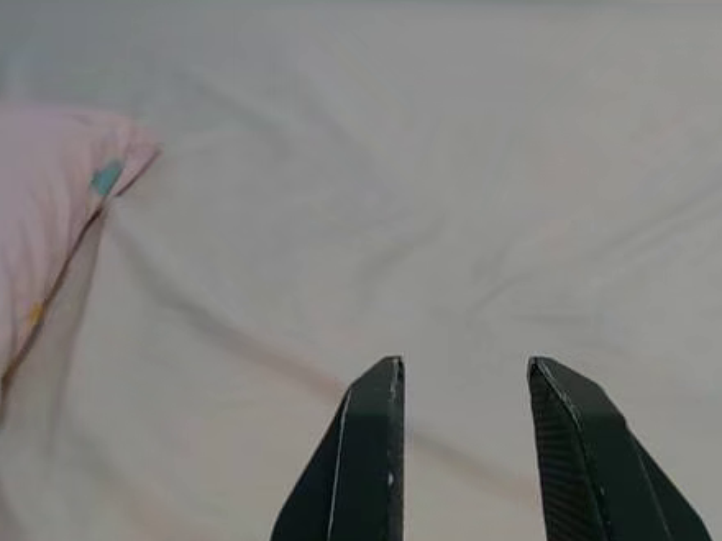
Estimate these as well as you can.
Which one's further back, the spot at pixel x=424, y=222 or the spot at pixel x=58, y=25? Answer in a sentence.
Measured from the camera, the farther of the spot at pixel x=424, y=222 and the spot at pixel x=58, y=25 is the spot at pixel x=58, y=25.
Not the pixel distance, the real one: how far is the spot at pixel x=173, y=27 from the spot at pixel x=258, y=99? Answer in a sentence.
The 3D distance between the spot at pixel x=173, y=27 and the spot at pixel x=258, y=99 comes to 21.1 cm.
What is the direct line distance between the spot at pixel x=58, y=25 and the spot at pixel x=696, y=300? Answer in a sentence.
The spot at pixel x=58, y=25 and the spot at pixel x=696, y=300 sit about 76.5 cm from each other.
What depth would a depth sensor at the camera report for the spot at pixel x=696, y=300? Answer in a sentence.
The camera sees the spot at pixel x=696, y=300 at a depth of 48.8 cm.
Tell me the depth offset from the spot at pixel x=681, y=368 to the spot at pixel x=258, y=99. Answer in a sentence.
The additional distance from the camera to the spot at pixel x=258, y=99, beyond the spot at pixel x=681, y=368, is 23.7 cm.
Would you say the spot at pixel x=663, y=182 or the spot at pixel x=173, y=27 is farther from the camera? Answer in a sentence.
Checking the spot at pixel x=663, y=182 against the spot at pixel x=173, y=27, the farther from the camera turns out to be the spot at pixel x=173, y=27.
